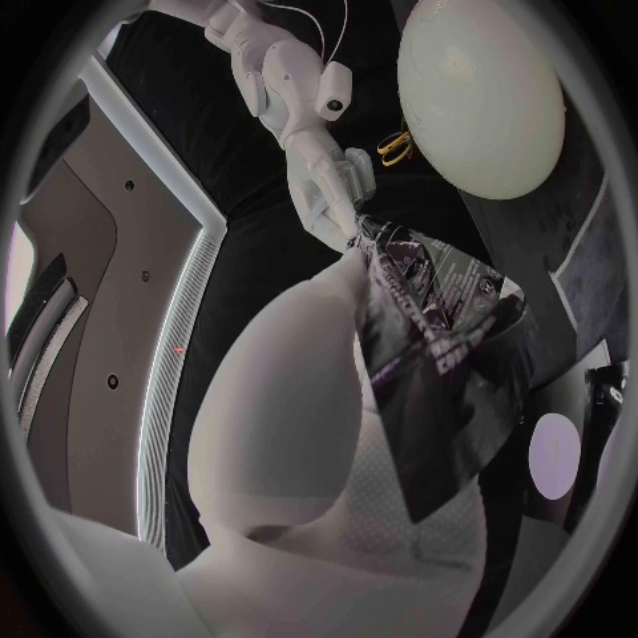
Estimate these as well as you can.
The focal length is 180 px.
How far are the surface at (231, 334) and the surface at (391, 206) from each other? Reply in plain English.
Approximately 98.0 cm.
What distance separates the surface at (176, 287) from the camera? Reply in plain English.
I'd estimate 110.5 cm.
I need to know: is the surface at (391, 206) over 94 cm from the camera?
No
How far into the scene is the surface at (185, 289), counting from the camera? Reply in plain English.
About 116.6 cm from the camera.
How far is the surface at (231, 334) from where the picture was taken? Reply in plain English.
Its depth is about 94.6 cm.
